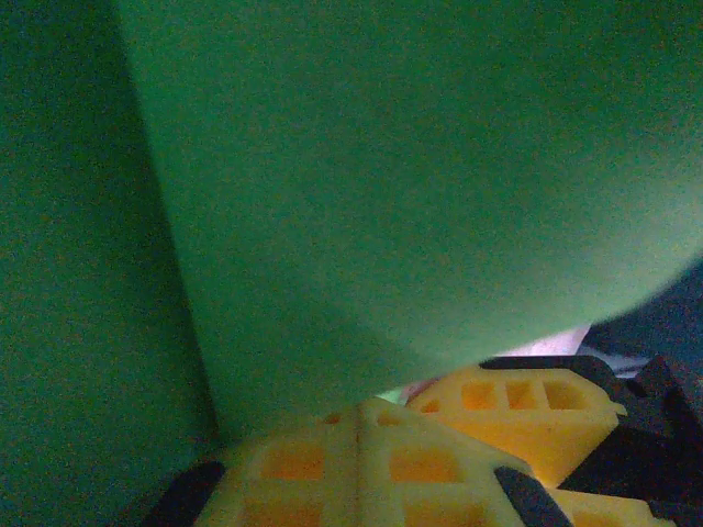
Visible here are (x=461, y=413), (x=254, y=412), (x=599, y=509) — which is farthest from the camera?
(x=461, y=413)

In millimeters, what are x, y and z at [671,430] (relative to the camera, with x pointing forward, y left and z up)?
(113, -86, -45)

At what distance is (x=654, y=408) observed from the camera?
11.9 centimetres

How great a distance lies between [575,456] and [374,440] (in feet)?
0.264

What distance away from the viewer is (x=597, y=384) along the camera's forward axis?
0.399 feet

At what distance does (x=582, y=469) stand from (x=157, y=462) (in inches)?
4.56

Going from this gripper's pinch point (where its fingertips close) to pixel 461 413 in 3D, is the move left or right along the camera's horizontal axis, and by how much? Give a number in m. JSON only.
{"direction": "right", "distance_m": 0.030}

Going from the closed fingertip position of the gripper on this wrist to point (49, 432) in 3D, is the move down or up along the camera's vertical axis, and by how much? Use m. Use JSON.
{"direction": "up", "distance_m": 0.016}

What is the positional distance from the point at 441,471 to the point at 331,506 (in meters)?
0.024

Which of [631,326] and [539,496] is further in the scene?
[631,326]

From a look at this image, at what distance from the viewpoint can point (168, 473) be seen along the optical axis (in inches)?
2.49

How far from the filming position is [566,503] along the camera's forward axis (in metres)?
0.094

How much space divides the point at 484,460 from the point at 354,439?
0.068 ft

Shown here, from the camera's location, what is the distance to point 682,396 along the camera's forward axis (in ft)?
0.384

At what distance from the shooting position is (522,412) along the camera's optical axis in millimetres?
117

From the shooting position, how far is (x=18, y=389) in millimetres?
41

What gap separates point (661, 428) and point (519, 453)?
37 mm

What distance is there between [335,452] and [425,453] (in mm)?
15

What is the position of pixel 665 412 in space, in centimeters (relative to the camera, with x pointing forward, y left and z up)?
(11.8, -8.8, -4.2)

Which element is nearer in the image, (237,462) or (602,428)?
(237,462)

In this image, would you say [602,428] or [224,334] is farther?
[602,428]

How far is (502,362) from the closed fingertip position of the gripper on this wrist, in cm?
6.0

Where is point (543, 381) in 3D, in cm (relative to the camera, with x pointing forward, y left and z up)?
(12.4, -5.6, -3.5)

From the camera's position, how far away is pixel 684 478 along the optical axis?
0.109m

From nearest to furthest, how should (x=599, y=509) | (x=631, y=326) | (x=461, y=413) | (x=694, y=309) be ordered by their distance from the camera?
(x=599, y=509) < (x=461, y=413) < (x=694, y=309) < (x=631, y=326)

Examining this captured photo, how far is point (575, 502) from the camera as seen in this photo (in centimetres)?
9.4

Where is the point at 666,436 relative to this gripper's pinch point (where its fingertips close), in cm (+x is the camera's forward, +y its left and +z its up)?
(1.8, -8.1, -1.1)
